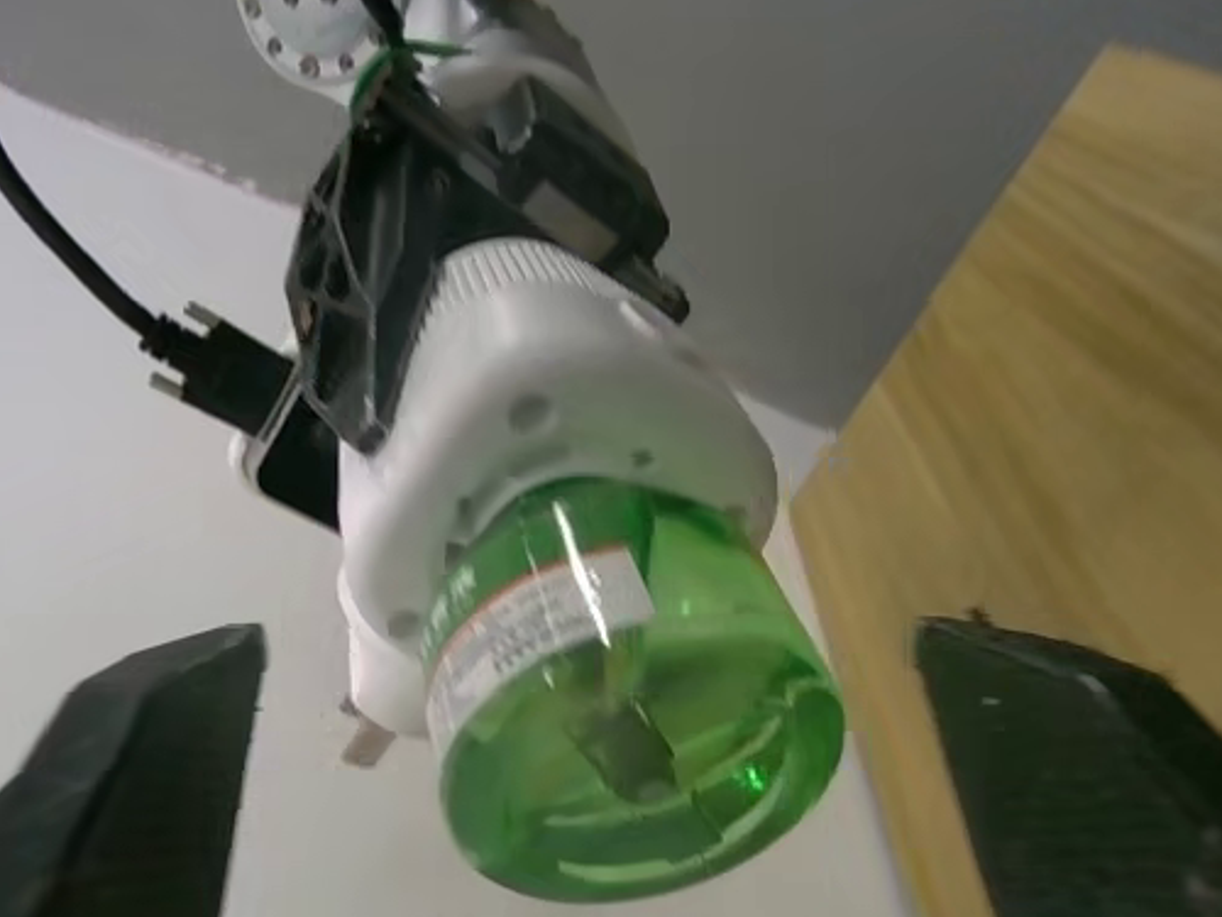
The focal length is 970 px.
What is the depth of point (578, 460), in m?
0.113
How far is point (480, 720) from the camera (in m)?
0.097
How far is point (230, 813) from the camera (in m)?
0.088
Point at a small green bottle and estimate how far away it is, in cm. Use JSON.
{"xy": [626, 624], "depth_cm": 9.5}
